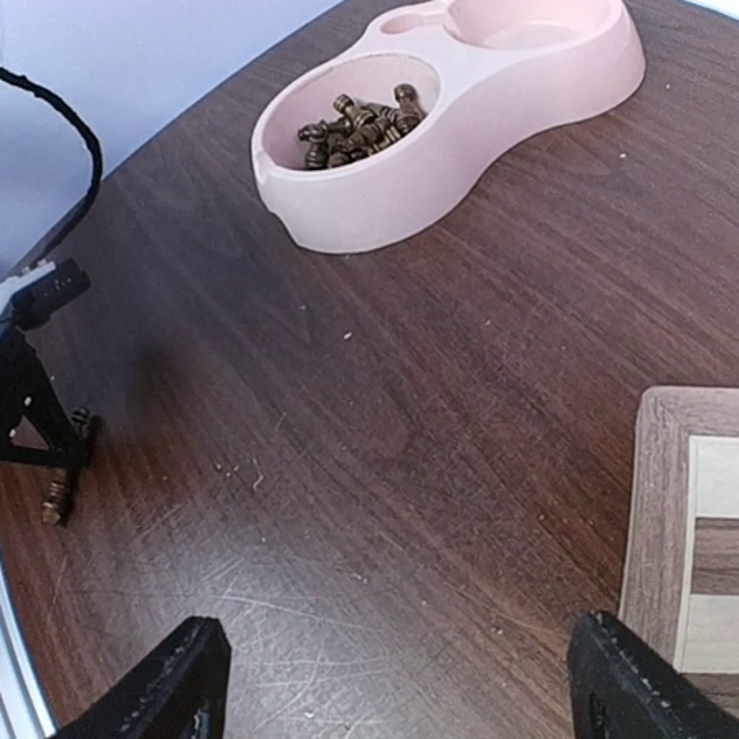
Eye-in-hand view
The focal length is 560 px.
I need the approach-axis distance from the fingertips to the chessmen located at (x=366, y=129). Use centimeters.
32.9 centimetres

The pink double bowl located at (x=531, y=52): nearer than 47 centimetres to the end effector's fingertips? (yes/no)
yes

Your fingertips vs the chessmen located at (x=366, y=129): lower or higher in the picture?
lower

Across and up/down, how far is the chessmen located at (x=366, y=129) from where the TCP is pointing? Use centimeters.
1.9 centimetres left / 7.9 centimetres up

